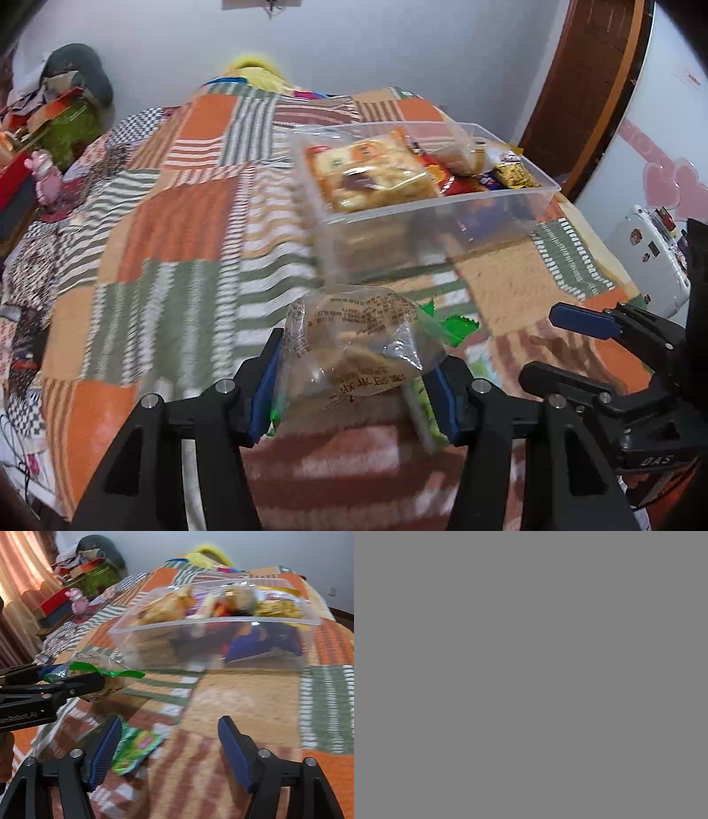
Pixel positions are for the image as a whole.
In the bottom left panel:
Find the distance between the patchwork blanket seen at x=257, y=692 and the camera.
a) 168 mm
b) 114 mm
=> a
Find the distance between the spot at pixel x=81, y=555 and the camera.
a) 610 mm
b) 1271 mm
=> b
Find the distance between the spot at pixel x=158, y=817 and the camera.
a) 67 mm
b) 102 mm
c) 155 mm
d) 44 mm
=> b
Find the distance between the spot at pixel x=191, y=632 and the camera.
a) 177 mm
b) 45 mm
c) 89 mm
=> a
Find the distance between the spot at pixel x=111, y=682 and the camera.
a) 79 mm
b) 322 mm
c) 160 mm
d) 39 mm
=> c
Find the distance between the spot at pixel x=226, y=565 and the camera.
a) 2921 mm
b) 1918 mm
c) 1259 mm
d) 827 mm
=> c
